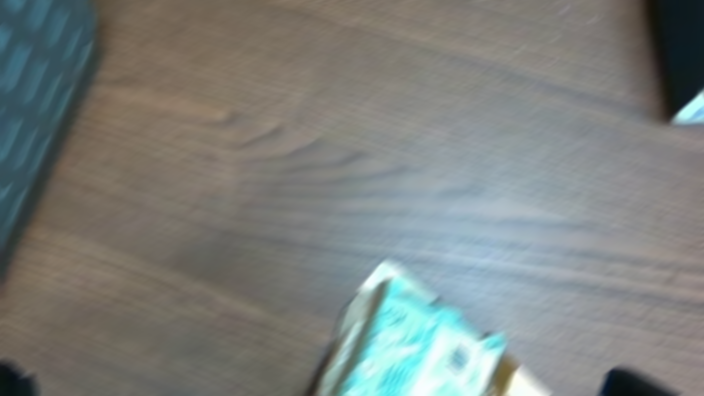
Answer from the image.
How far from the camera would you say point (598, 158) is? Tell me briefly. Around 0.418 m.
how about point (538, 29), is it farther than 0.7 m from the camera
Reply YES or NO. NO.
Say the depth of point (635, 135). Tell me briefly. 0.421 m from the camera.
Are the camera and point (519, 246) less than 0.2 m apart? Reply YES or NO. NO.
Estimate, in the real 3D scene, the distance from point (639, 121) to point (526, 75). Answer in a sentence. It's about 0.085 m.
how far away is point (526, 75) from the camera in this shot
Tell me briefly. 0.425 m, roughly.
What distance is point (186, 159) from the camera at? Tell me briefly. Looks like 0.406 m.
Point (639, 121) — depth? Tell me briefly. 0.423 m or so.
